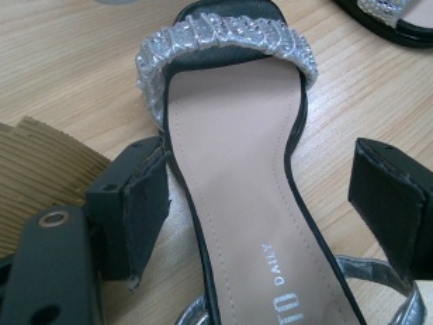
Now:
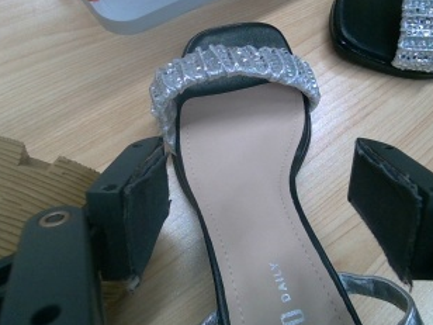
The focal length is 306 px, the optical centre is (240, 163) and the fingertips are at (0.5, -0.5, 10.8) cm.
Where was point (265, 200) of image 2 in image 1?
[258, 180]
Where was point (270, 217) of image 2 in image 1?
[264, 197]
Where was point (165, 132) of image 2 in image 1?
[151, 106]
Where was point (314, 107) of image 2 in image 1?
[311, 85]
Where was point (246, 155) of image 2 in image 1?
[239, 133]
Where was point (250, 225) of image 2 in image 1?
[242, 205]
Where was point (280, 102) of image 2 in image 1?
[275, 78]
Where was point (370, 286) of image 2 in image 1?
[368, 269]
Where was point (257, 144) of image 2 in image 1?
[251, 122]
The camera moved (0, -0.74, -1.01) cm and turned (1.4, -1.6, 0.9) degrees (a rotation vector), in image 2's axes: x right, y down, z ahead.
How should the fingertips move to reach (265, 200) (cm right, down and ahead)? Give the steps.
In image 1: (258, 180)
Lens distortion: small
Without the rotation = (258, 180) rotated by (-1.4, 1.6, -0.9) degrees = (267, 187)
Shift in y = 187 − 200 = -13 px
Pixels from centre = 187 − 163 = 24 px
Depth = (focal length × move down − pixels from centre × move ahead) / shift = (306 × (-0.74) − 24 × (-1.01)) / (-13) = (-226.44 − (-24.24)) / (-13) = -202.2 / (-13) = 15.6 cm
Right of the camera = (x − centre x) × depth / focal length = (265 − 240) × 15.6 / 306 = 1.3 cm
Down from the camera = (y − centre y) × depth / focal length = (200 − 163) × 15.6 / 306 = 1.9 cm
From the fingertips = (right, down, depth) − fingertips = (1.3, 1.9, 15.6) − (0.5, -0.5, 10.8) = (0.8, 2.4, 4.8) cm
Between the fingers? no
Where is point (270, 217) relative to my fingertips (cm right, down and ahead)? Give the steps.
In image 1: (264, 197)
Lens distortion: small
Without the rotation = (264, 197) rotated by (-1.4, 1.6, -0.9) degrees = (273, 204)
Shift in y = 204 − 217 = -13 px
Pixels from centre = 204 − 163 = 41 px
Depth = (focal length × move down − pixels from centre × move ahead) / shift = (306 × (-0.74) − 41 × (-1.01)) / (-13) = (-226.44 − (-41.41)) / (-13) = -185.03 / (-13) = 14.2 cm
Right of the camera = (x − centre x) × depth / focal length = (270 − 240) × 14.2 / 306 = 1.4 cm
Down from the camera = (y − centre y) × depth / focal length = (217 − 163) × 14.2 / 306 = 2.5 cm
From the fingertips = (right, down, depth) − fingertips = (1.4, 2.5, 14.2) − (0.5, -0.5, 10.8) = (0.9, 3.0, 3.4) cm
Between the fingers? no
